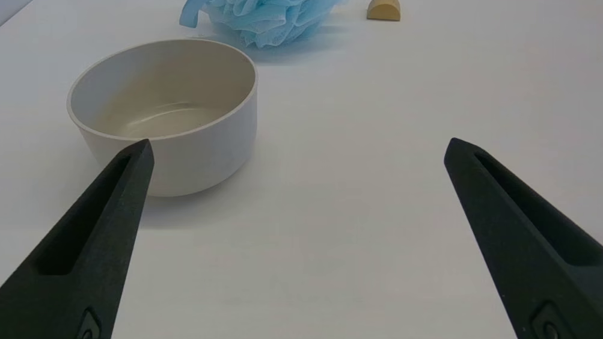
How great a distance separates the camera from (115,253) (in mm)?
85

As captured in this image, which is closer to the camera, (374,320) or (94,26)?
(374,320)

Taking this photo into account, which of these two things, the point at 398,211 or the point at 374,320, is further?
the point at 398,211

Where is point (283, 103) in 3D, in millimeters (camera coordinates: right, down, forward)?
(-16, -56, 330)

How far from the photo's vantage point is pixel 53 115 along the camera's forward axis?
312 millimetres

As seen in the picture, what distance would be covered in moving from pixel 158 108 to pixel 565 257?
26.8 centimetres

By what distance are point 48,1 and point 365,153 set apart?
1.562 feet

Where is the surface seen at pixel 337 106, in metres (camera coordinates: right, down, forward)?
(0.029, -0.053, 0.328)

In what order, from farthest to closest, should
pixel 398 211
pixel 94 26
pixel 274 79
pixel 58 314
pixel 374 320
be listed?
1. pixel 94 26
2. pixel 274 79
3. pixel 398 211
4. pixel 374 320
5. pixel 58 314

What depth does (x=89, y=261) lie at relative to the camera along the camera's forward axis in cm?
7.3

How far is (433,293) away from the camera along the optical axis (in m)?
0.218

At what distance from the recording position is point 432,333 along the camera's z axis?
0.203 m

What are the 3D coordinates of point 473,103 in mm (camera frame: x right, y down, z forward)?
(141, -54, 332)

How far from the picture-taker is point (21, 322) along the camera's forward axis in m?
0.061

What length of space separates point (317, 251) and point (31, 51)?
380 mm

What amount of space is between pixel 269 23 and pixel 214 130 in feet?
0.529

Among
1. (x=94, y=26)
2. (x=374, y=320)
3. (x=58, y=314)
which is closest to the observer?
(x=58, y=314)

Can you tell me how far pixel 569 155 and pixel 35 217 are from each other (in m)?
0.371

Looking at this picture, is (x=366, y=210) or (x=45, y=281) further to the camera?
(x=366, y=210)

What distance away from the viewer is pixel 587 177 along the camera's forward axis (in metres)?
0.280

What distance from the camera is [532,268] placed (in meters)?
0.085

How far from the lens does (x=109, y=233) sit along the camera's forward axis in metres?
0.082

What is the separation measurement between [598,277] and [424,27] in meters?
0.395
